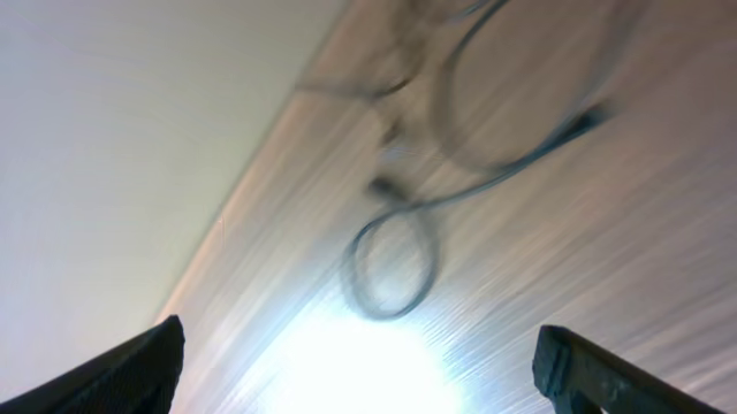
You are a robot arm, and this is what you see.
How far does the spot at pixel (356,158) lie from the point of view of this shot?
[A] 102.6 centimeters [B] 45.7 centimeters [C] 153.7 centimeters [D] 68.5 centimeters
B
Guess how far the spot at pixel (392,255) is from the lens.
[A] 29.7 centimeters [B] 41.9 centimeters
B
Give the depth of the spot at pixel (109,92) relative to the camera.
[A] 57.1 centimeters [B] 40.1 centimeters
B
So how far away from us is the spot at pixel (545,190) in this picture?
[A] 32.8 centimeters [B] 144.1 centimeters [C] 15.6 centimeters [D] 68.7 centimeters
A
Determine whether the spot at pixel (556,351) is positioned farther from the camera than the spot at pixel (327,201).
[A] No [B] Yes
A
